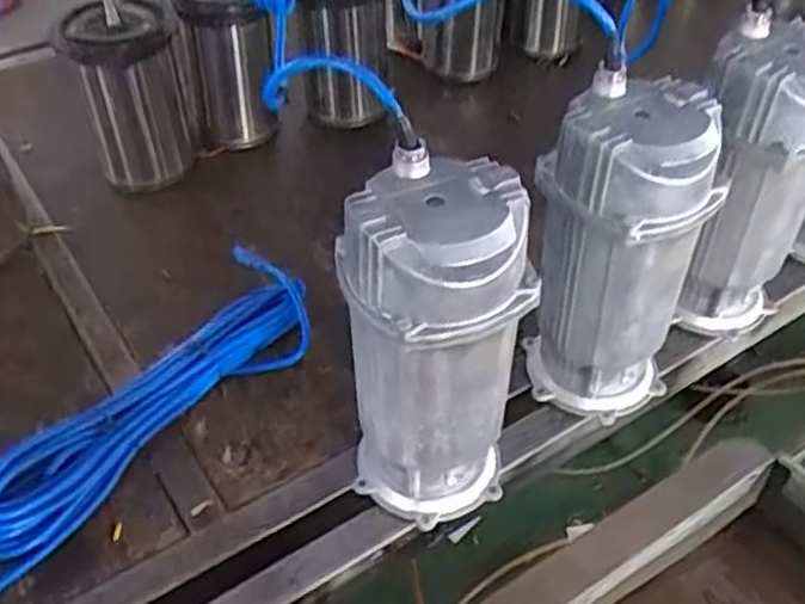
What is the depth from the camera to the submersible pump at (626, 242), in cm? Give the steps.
Edge pixels: (666, 77), (561, 409)
True span parallel to the image plane ≈ 30.7 cm
Apparent span = sqrt((666 - 561)^2 + (409 - 77)^2) = 348 px
Focal length ≈ 830 px
Distance = focal length * true span / apparent span = 830 * 30.7 / 348 = 73.2 cm
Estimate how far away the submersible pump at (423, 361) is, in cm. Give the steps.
Edge pixels: (423, 143), (455, 519)
True span parallel to the image plane ≈ 29.7 cm
Apparent span = sqrt((455 - 423)^2 + (519 - 143)^2) = 377 px
Distance = focal length * true span / apparent span = 830 * 29.7 / 377 = 65.4 cm
